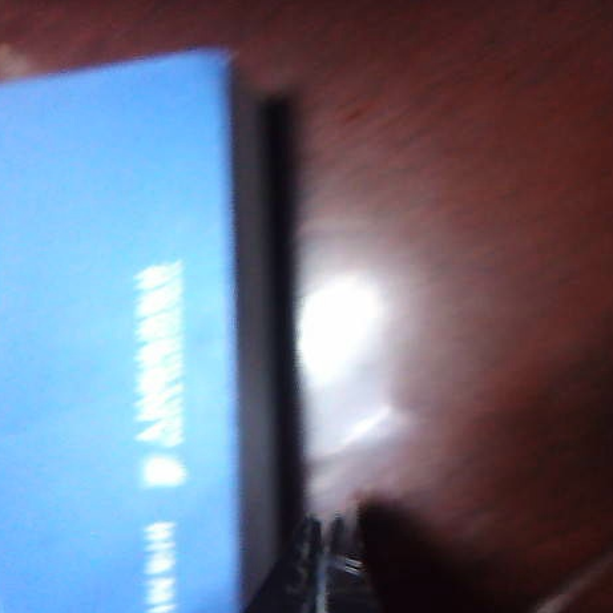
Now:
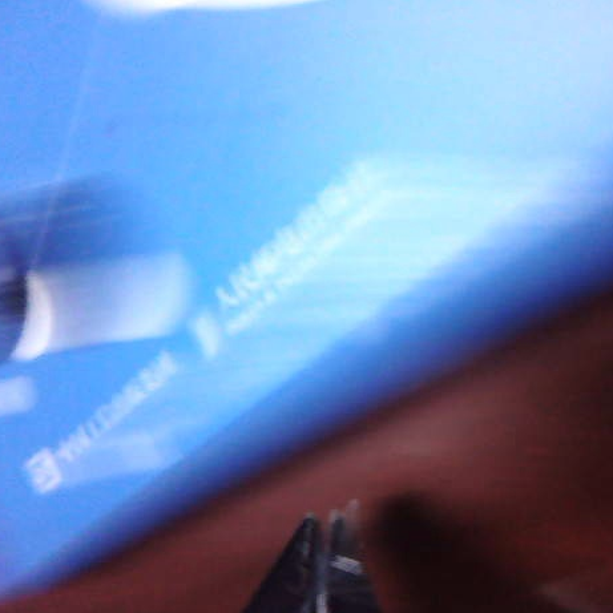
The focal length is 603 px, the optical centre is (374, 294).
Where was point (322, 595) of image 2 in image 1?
on the gripper
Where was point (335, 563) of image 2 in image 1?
on the gripper
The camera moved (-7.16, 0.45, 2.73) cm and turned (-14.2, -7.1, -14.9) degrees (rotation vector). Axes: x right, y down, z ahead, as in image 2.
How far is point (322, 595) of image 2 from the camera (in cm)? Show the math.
In image 1: it moves with the camera, so can't triangulate
Estimated depth ~ 8.0 cm
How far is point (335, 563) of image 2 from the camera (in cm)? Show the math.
In image 1: it moves with the camera, so can't triangulate
Estimated depth ~ 8.3 cm
